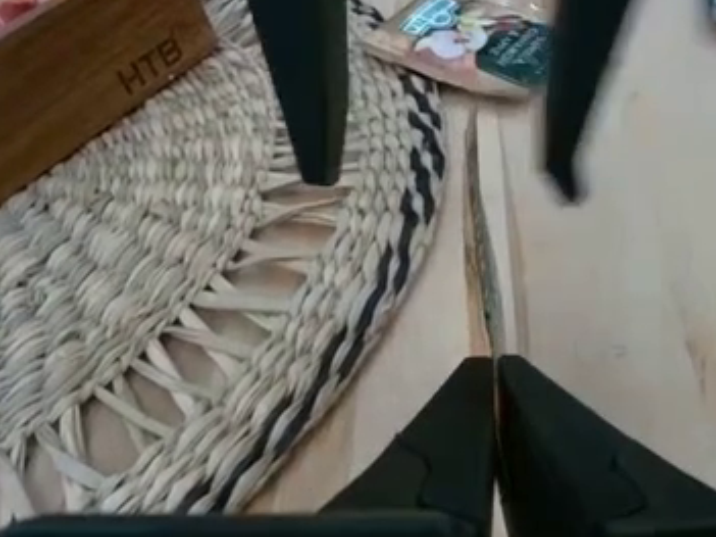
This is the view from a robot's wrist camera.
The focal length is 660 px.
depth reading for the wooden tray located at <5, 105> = 25.5 cm
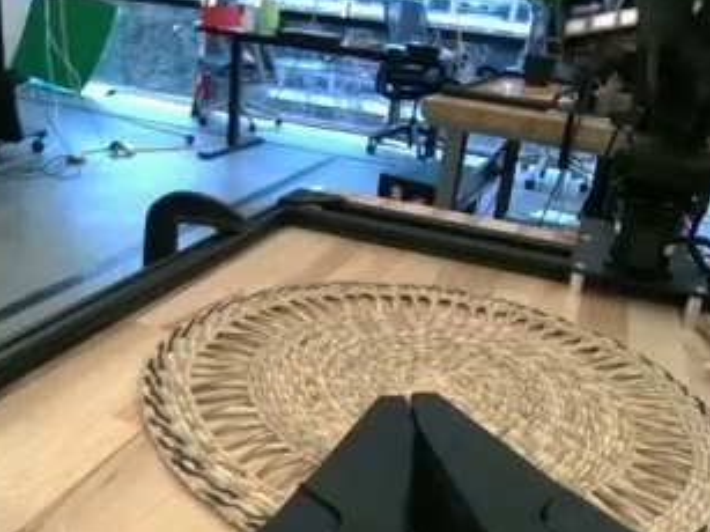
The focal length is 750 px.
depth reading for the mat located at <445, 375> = 51.1 cm
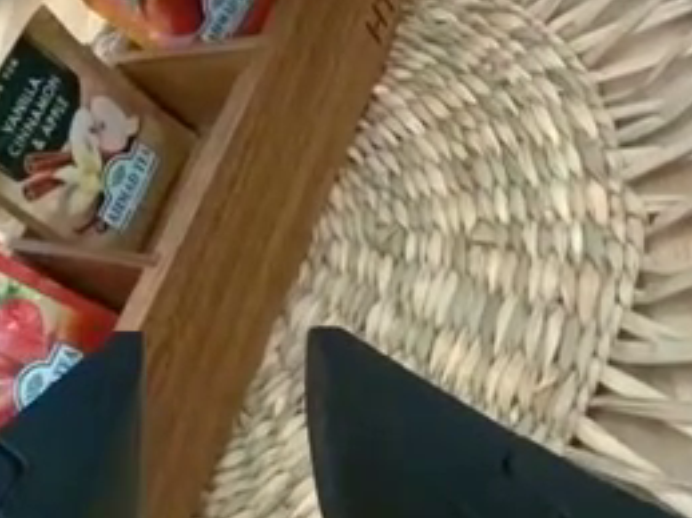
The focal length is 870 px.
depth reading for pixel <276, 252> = 26.3 cm
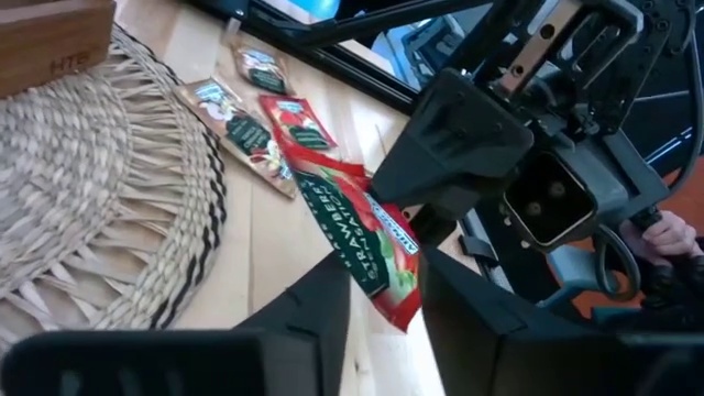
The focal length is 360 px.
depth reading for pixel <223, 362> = 3.5 cm
